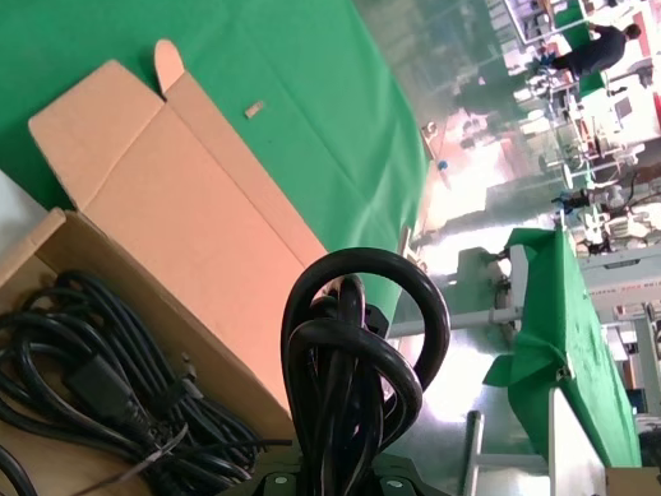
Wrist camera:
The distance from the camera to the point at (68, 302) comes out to 265 millimeters.
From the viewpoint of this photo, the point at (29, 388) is 236 millimeters away.
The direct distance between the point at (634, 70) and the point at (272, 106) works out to 6588 millimeters.
